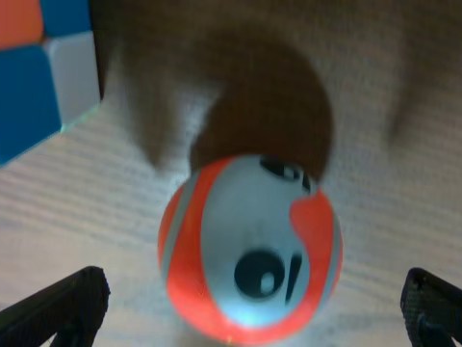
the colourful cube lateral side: left
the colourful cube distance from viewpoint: 7.0 cm
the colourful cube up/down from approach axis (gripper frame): 5.8 cm up
